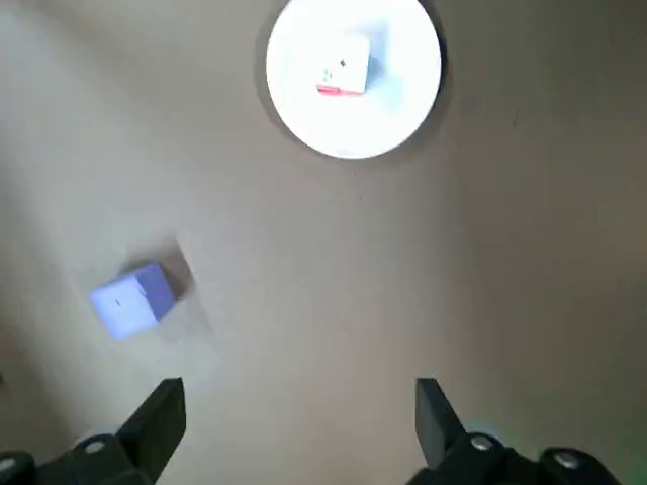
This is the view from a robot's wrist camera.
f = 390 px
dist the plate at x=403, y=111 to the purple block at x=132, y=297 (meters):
0.357
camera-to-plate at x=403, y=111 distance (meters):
0.425
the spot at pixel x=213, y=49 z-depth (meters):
0.425
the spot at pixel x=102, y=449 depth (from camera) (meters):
0.094
